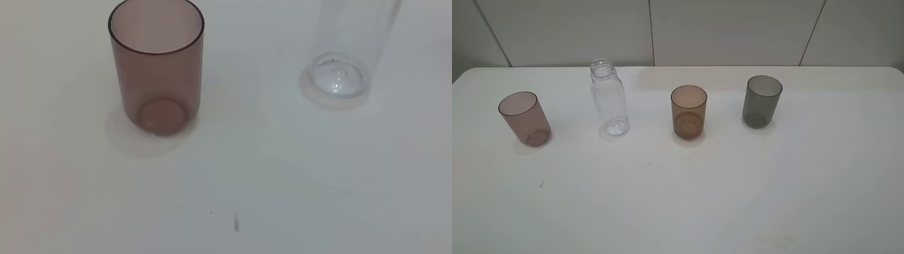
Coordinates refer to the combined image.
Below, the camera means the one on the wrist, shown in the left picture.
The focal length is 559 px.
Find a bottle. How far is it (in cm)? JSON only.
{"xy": [356, 19], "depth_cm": 46.0}
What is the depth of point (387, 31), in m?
0.479
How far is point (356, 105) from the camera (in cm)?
51.3
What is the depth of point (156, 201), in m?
0.430
